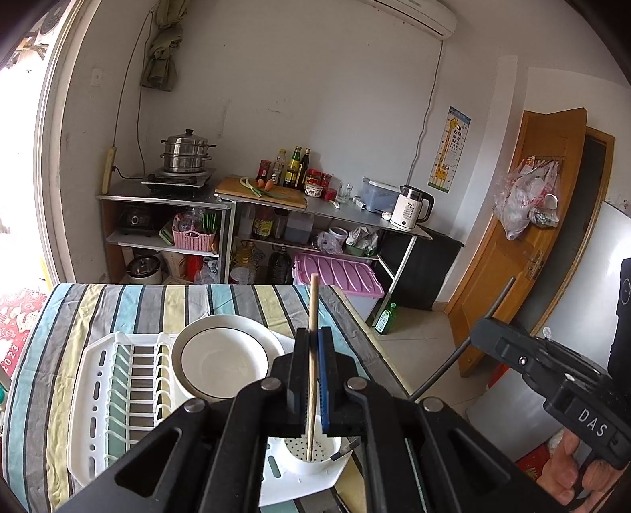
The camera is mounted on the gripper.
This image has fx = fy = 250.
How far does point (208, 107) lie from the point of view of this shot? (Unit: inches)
About 46.7 inches.
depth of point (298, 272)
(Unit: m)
Somewhere near 1.404 metres.
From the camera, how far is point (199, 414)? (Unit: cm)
That's 5.9 centimetres.
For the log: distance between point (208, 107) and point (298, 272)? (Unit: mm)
I'd say 1156 millimetres.
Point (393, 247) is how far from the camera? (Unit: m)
That's 1.625 metres.
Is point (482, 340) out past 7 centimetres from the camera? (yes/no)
Yes.
